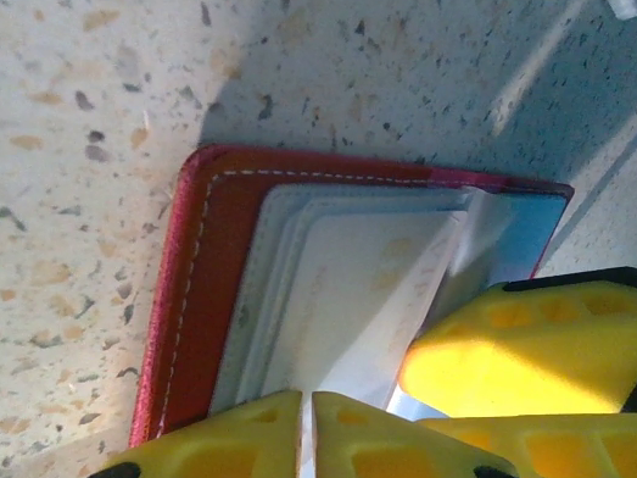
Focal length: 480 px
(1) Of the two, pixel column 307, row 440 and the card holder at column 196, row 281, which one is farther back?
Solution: pixel column 307, row 440
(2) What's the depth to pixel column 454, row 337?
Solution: approximately 12.3 centimetres
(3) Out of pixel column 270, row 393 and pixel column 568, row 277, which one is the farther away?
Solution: pixel column 568, row 277
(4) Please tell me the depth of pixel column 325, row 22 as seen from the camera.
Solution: approximately 6.8 centimetres
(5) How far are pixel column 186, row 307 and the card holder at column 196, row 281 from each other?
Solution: approximately 0.4 centimetres
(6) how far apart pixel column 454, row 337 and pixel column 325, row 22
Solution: approximately 8.5 centimetres
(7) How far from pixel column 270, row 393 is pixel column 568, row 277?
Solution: approximately 9.4 centimetres
